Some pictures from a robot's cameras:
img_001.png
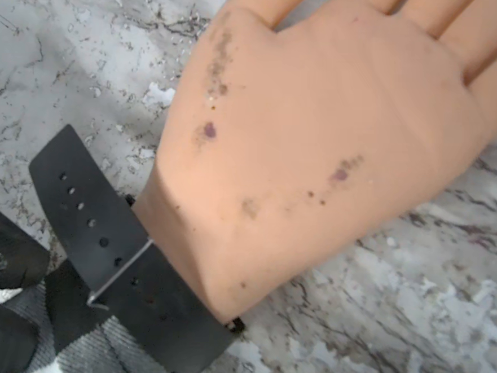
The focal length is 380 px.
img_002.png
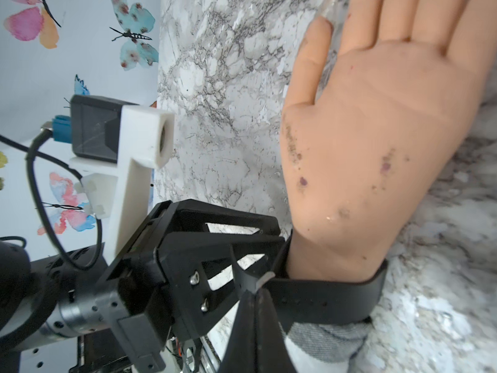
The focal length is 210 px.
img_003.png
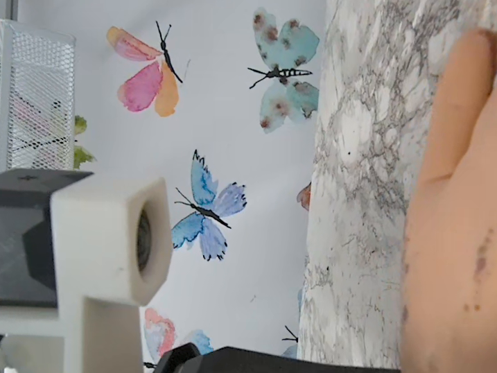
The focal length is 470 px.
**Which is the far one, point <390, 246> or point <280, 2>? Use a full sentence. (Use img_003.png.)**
Out of point <390, 246> and point <280, 2>, the one further from the camera is point <280, 2>.

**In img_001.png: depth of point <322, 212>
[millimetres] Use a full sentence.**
Point <322, 212> appears at a camera distance of 118 millimeters.

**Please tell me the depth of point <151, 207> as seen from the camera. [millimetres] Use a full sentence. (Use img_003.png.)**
The camera sees point <151, 207> at a depth of 139 millimeters.

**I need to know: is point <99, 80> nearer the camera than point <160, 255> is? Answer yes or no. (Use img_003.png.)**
no

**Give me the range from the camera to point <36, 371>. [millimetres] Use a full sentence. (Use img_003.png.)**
The camera sees point <36, 371> at a depth of 143 millimeters.

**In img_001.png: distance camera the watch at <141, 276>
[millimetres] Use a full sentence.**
Along the camera's viewing axis, the watch at <141, 276> is 97 millimeters out.

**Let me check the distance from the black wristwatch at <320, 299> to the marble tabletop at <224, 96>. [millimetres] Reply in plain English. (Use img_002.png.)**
Straight-line distance, the black wristwatch at <320, 299> to the marble tabletop at <224, 96>: 234 millimeters.

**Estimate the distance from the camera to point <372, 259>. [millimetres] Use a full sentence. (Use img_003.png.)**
Looking through the camera, point <372, 259> is about 306 millimeters away.

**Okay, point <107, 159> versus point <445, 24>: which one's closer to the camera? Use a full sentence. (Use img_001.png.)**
Weighing point <107, 159> against point <445, 24> for camera distance, the nearer is point <445, 24>.

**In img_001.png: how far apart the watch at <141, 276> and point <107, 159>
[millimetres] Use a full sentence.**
The Euclidean distance from the watch at <141, 276> to point <107, 159> measures 85 millimeters.

